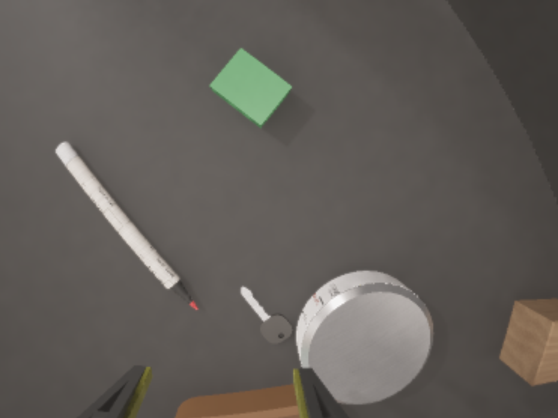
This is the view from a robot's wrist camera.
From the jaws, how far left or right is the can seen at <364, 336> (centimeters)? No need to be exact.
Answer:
7cm right
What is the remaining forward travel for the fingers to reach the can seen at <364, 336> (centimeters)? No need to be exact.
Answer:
9cm
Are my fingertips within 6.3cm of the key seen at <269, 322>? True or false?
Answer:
false
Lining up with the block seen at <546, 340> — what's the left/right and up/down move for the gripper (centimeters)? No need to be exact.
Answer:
21cm right / 6cm down
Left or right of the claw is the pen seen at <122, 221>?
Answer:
left
